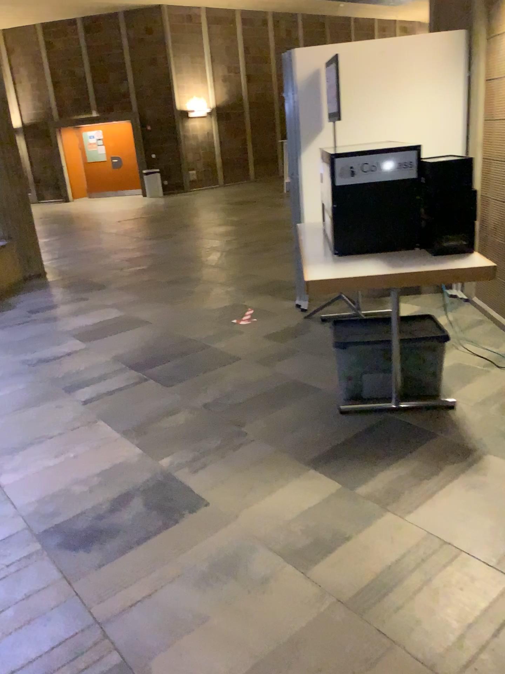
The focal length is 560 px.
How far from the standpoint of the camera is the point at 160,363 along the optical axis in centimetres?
371

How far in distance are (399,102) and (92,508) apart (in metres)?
3.49

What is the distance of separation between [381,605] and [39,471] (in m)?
1.65

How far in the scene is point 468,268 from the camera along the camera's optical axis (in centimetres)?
258

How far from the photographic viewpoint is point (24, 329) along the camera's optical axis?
15.3 feet

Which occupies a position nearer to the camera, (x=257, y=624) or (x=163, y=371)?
(x=257, y=624)

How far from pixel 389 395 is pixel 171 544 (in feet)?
4.56

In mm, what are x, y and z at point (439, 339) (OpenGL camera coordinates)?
(995, -53, -2959)

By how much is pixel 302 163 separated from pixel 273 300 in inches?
46.0

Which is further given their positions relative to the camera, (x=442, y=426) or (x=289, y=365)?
(x=289, y=365)

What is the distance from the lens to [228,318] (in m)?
4.46

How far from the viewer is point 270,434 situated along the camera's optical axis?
2736 mm

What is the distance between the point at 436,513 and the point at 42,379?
2.60 m

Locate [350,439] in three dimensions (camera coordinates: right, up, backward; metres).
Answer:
(0.46, -0.52, -2.62)

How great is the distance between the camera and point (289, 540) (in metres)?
2.01

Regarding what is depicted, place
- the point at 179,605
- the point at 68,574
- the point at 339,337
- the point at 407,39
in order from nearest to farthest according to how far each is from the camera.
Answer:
the point at 179,605
the point at 68,574
the point at 339,337
the point at 407,39

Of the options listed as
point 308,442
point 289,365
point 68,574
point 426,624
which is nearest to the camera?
point 426,624

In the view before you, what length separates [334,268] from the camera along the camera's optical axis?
273 cm

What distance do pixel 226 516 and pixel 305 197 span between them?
2.77 meters

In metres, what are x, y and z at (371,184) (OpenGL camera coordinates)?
(0.61, 0.74, -2.85)

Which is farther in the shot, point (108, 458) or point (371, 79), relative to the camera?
point (371, 79)

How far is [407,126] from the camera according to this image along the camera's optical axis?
13.7 feet

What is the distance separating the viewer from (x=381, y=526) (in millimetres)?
2033
